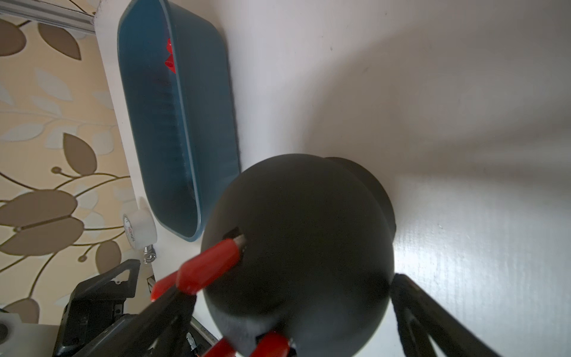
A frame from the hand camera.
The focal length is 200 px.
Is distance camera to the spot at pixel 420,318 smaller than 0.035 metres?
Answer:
No.
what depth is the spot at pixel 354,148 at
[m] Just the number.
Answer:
0.163
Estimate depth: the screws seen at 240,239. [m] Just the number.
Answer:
0.090
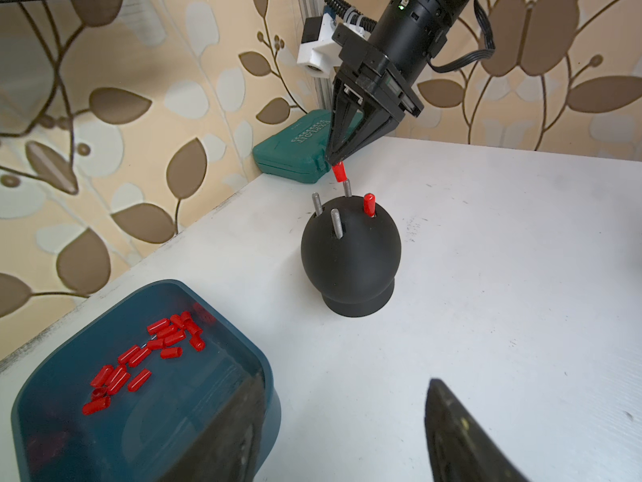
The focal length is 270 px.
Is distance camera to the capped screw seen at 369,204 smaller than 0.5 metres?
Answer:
Yes.
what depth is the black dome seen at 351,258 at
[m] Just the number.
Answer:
0.262
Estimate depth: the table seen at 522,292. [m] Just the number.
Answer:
0.290
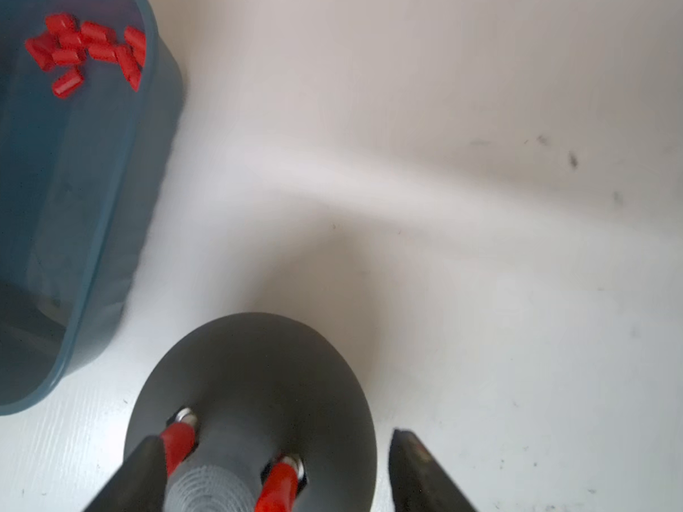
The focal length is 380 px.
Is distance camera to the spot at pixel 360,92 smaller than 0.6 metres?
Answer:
Yes.
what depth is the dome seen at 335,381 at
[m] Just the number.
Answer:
0.169
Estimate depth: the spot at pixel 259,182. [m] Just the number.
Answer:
0.251
